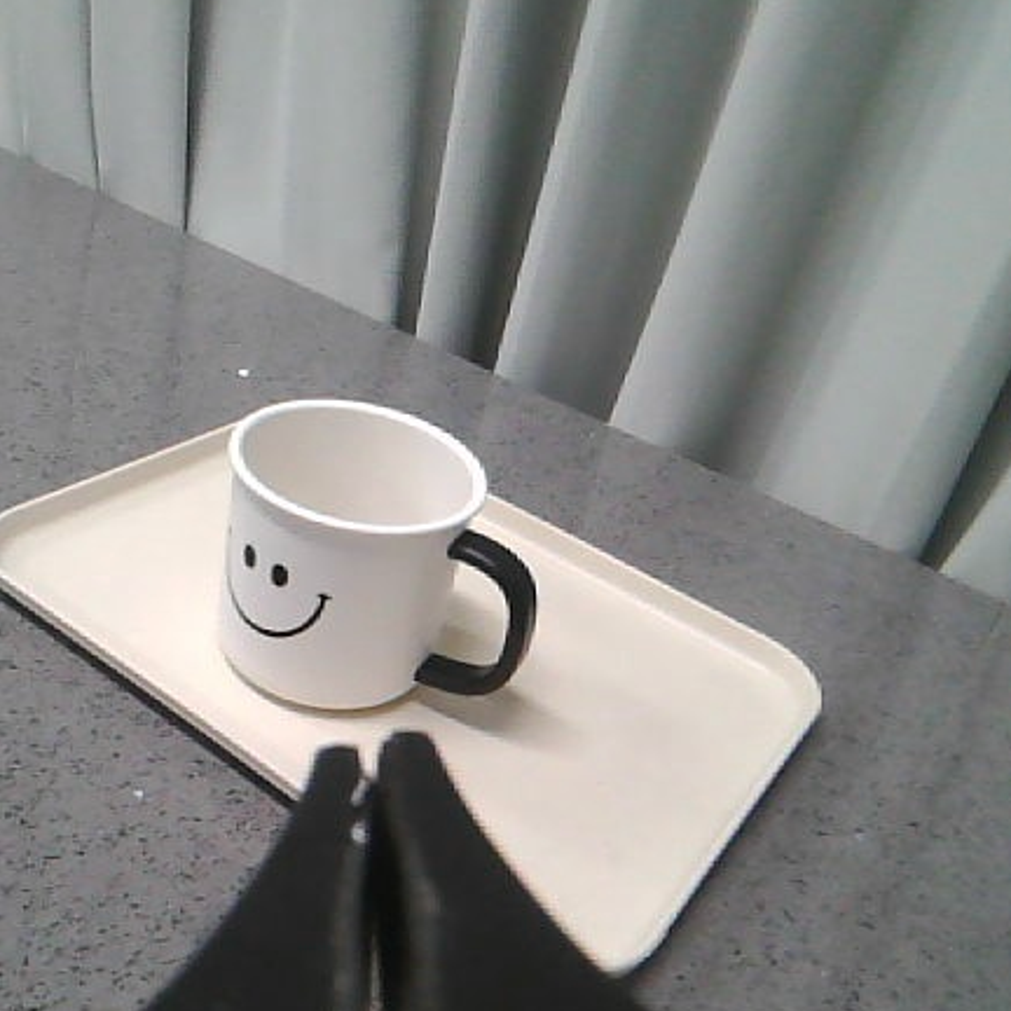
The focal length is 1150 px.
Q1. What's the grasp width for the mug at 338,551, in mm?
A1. 100 millimeters

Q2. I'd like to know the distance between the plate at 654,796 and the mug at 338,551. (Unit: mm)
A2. 152 millimeters

